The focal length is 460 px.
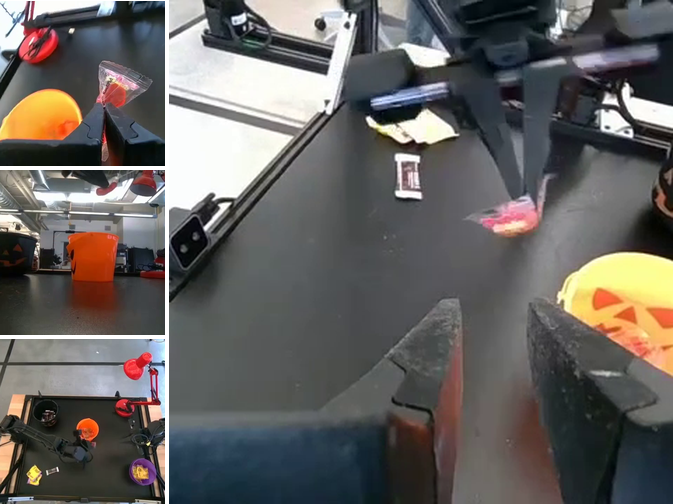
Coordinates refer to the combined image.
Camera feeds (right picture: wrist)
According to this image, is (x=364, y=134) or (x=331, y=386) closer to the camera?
(x=331, y=386)

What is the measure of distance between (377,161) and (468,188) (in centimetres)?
12.5

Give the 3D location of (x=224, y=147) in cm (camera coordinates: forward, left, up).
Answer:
(191.8, 80.8, 43.0)

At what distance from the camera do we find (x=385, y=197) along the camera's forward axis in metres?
0.55

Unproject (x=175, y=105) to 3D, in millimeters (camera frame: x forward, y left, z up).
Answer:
(2095, 1100, 657)

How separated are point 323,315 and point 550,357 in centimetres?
36.7

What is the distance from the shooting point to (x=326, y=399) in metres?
0.38

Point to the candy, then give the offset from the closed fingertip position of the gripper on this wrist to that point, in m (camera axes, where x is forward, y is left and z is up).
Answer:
[508, 216], offset (0.139, -0.031, 0.038)

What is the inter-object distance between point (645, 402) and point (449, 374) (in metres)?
0.03

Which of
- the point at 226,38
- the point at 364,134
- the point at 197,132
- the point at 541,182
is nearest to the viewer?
the point at 541,182

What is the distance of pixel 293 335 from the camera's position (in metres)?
0.42

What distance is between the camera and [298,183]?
557mm

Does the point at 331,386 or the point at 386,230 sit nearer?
the point at 331,386

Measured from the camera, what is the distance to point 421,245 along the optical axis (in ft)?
1.66

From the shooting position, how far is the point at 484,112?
0.26 meters

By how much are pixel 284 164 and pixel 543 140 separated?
40.8cm

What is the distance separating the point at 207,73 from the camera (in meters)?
2.31

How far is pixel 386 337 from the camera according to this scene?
1.383 ft
